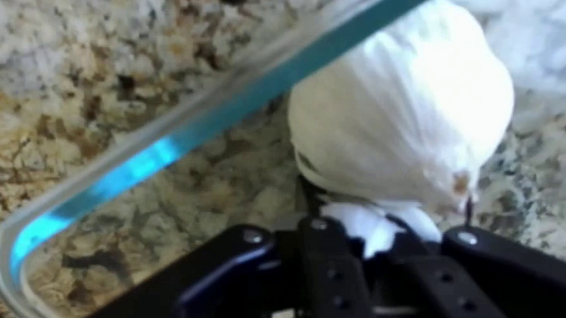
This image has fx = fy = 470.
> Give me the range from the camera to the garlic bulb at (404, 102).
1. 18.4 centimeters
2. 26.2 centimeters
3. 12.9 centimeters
3
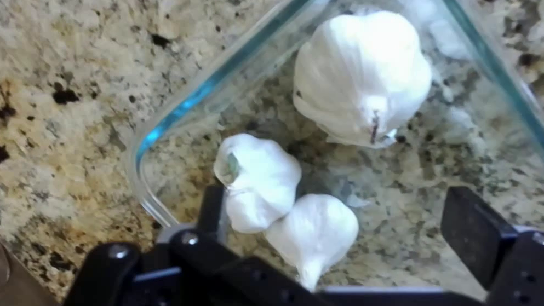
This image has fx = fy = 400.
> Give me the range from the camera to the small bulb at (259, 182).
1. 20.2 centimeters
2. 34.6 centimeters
1
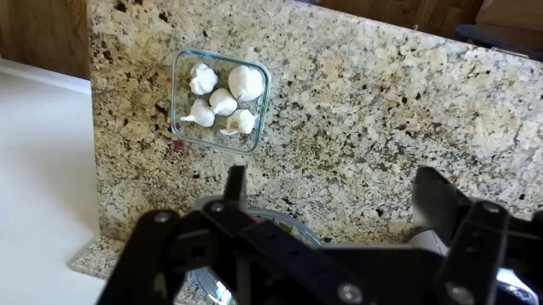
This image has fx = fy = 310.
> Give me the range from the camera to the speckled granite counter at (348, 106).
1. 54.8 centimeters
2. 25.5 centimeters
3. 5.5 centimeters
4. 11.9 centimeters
1
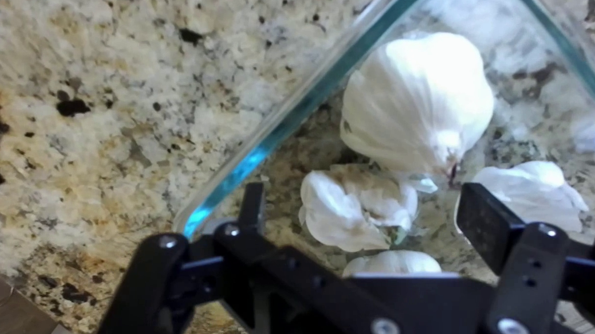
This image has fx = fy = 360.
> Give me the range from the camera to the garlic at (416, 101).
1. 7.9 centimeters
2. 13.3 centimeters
2
